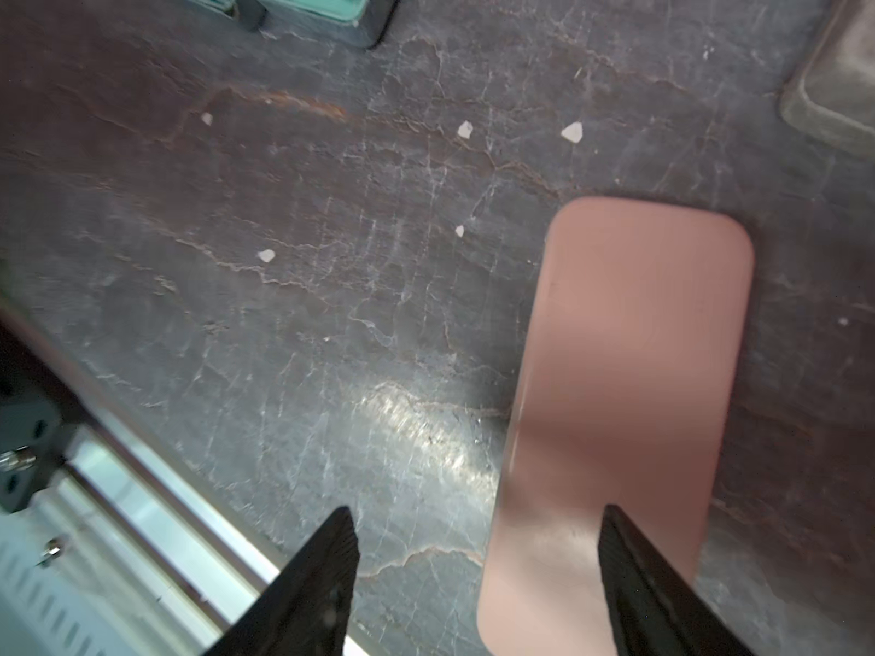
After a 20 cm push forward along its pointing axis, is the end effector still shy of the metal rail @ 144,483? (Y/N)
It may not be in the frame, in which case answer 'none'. N
